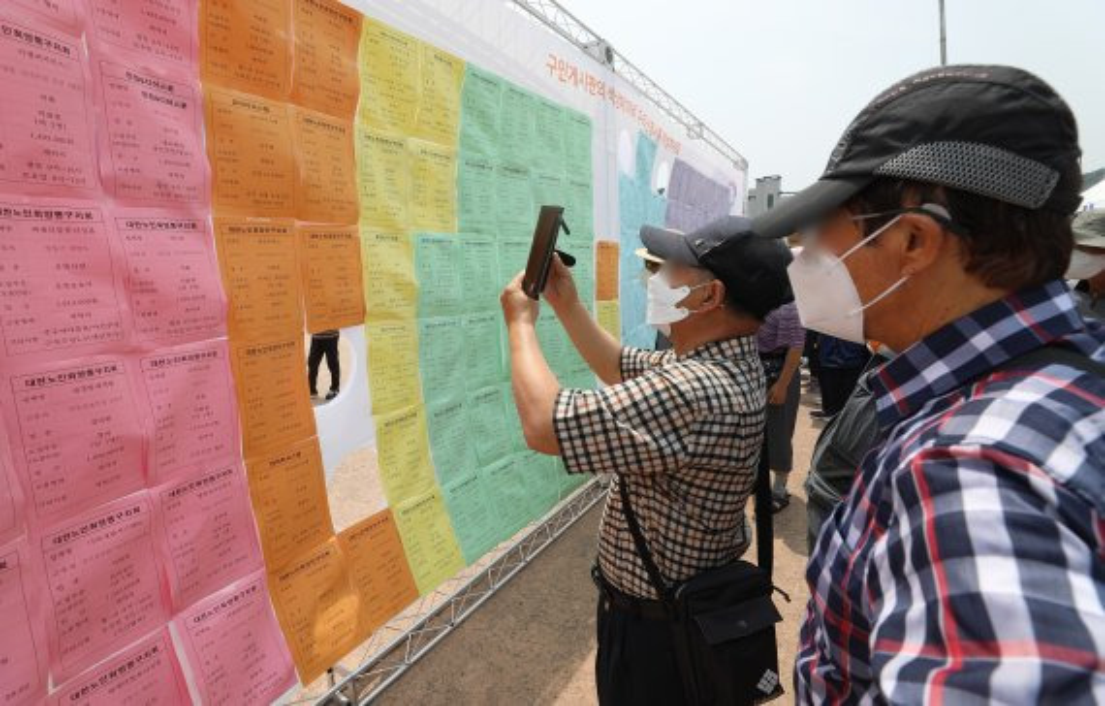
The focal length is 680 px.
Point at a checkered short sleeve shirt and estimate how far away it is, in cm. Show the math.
Location: (671, 456)
Opposite edges: (646, 596), (691, 352)
Apparent size = sqrt((691 - 646)^2 + (596 - 352)^2) = 248 px
True size: about 43.0 cm
Depth = focal length * true size / apparent size = 680 * 43.0 / 248 = 117.9 cm
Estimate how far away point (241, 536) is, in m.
1.264
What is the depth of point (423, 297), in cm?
163.2
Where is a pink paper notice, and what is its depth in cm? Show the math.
Location: (101, 582)
Opposite edges: (68, 677), (126, 497)
Apparent size = sqrt((126 - 68)^2 + (677 - 497)^2) = 189 px
True size: about 29.8 cm
Depth = focal length * true size / apparent size = 680 * 29.8 / 189 = 107.2 cm
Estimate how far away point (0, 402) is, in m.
0.958
